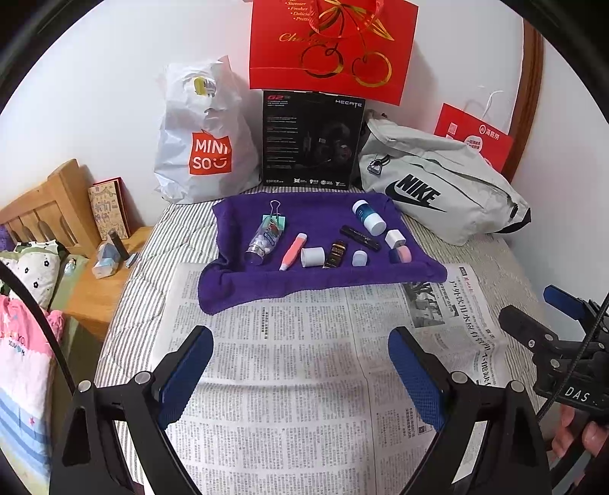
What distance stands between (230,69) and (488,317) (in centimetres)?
64.2

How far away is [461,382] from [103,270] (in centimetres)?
78.5

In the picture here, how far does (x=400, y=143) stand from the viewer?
0.414 m

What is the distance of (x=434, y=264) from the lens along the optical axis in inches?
13.62

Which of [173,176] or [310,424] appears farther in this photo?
[173,176]

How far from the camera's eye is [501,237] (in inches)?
19.58

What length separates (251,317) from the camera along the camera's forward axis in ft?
1.008

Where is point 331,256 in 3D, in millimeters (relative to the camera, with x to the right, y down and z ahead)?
(48, -13, 374)

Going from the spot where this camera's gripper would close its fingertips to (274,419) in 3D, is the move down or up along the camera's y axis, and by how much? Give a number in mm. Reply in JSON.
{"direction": "down", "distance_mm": 134}

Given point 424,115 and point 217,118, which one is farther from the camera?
point 424,115

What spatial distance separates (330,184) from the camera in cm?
53.9

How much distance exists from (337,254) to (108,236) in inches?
26.99

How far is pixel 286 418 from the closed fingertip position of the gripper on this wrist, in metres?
0.158

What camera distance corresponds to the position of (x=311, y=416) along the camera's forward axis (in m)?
0.218

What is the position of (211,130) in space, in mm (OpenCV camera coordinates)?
(-154, -229, 331)

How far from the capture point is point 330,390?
0.240 m

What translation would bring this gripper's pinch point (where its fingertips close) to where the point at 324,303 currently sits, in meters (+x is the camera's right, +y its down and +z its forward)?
(0.034, 0.021, 0.201)

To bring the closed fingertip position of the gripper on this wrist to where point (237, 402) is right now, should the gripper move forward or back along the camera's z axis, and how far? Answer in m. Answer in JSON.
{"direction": "forward", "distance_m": 0.091}

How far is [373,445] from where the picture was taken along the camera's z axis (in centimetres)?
19.4

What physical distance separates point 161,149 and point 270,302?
38.3 cm

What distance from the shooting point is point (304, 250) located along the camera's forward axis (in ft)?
1.160

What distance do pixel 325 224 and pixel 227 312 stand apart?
0.243m

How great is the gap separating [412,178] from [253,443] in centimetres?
52.9

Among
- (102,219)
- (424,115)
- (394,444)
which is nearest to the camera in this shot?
(394,444)

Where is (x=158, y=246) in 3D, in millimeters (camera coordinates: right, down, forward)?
(-274, -34, 387)

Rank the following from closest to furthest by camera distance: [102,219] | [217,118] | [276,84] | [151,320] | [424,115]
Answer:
1. [151,320]
2. [217,118]
3. [276,84]
4. [424,115]
5. [102,219]

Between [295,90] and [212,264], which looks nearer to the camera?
[212,264]
